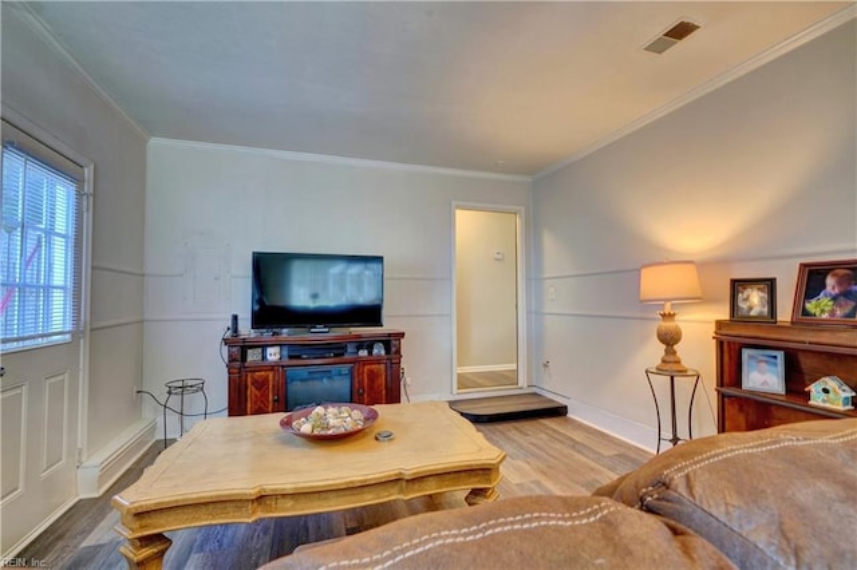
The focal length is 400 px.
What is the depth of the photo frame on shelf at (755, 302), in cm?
222.7
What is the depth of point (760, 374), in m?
2.15
